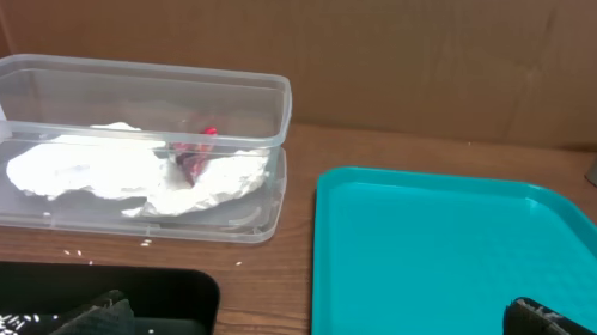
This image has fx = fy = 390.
Operator: Is pixel column 302, row 96 or is pixel column 559, row 321 the farther one from the camera?
Robot: pixel column 302, row 96
Operator: What's the distance to pixel column 148, row 156 from the camera position?
Robot: approximately 36.3 centimeters
Operator: Pixel column 553, row 107 — depth?
Robot: approximately 58.8 centimeters
Operator: What's the depth to pixel column 482, row 165?
Robot: approximately 54.3 centimeters
